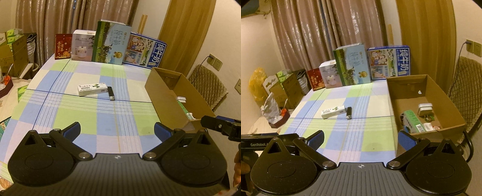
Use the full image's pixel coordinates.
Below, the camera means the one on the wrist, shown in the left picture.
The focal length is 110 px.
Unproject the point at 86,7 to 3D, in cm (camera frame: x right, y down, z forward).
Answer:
(-39.8, -114.9, 109.1)

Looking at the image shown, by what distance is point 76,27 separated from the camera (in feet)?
4.095

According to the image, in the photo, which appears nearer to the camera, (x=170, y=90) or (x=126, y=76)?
(x=170, y=90)

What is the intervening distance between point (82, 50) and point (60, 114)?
17.15 inches

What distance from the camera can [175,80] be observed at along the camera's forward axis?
60.1 centimetres

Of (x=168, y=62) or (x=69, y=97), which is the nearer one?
(x=69, y=97)

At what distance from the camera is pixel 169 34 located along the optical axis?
0.726m

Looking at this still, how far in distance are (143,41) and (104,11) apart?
935mm

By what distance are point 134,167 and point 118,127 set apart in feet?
1.121

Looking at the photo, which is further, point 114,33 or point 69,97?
point 114,33

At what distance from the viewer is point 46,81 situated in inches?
18.42

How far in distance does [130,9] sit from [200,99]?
1406mm

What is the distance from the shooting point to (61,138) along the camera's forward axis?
0.075 meters

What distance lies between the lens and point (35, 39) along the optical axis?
44.56 inches

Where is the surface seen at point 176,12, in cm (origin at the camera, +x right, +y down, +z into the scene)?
(44.8, -63.2, 59.7)

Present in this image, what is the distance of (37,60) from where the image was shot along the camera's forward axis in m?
1.368

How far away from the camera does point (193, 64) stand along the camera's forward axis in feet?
3.085

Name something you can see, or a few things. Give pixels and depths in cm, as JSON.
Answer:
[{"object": "pack", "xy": [92, 89], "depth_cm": 46.1}, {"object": "lighter", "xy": [110, 93], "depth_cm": 49.9}]
